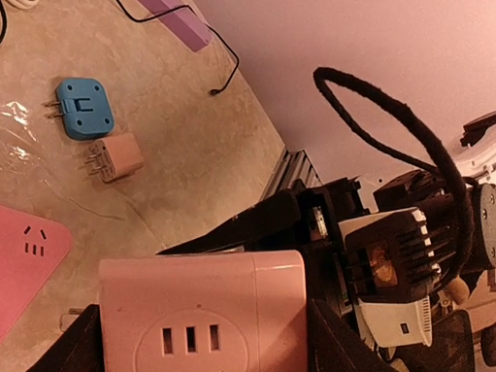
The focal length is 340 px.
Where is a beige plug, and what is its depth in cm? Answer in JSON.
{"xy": [116, 158], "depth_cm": 32.9}
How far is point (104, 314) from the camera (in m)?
0.080
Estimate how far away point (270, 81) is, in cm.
74.4
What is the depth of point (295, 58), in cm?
69.7
